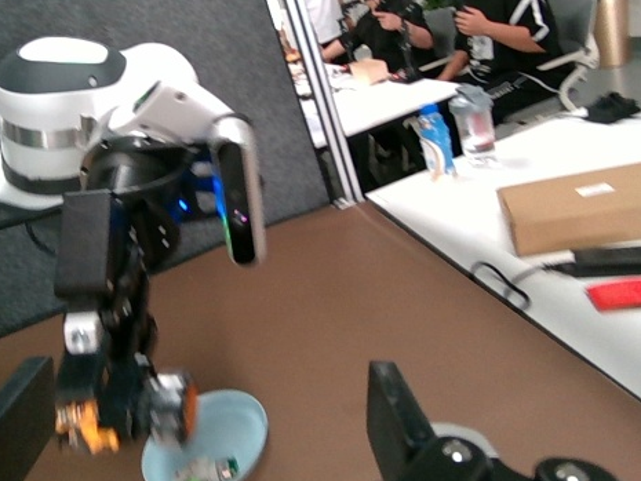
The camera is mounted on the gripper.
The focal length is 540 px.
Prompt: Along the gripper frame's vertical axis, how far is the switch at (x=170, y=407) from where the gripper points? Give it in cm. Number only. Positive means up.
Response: -10.8

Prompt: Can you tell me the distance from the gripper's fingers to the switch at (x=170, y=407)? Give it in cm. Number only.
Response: 20.4

